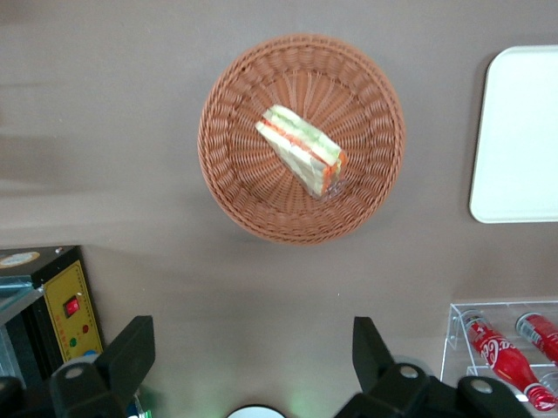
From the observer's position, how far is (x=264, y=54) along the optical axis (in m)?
0.447

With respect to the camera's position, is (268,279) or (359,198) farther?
(268,279)

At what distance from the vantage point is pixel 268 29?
485 millimetres

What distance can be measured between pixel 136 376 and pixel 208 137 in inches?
15.45

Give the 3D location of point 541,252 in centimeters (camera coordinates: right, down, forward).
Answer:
(45.0, 6.8, 58.1)

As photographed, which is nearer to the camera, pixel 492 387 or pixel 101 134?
pixel 492 387

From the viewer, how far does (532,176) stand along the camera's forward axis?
542mm

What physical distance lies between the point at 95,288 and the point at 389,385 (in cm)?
63.0

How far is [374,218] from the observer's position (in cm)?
56.5

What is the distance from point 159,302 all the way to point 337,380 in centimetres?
37.5

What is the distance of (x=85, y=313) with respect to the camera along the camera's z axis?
0.577 m

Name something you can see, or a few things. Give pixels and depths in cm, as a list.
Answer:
- tray (513, 131): 52.2 cm
- basket (228, 186): 51.7 cm

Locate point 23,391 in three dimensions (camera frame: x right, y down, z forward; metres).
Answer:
(-0.078, 0.054, 0.103)

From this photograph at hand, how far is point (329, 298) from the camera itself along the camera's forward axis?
608mm

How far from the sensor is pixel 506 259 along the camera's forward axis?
58.4 cm

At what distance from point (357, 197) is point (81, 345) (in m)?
0.517

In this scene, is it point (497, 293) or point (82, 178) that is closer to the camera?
point (82, 178)

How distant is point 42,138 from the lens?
530 mm
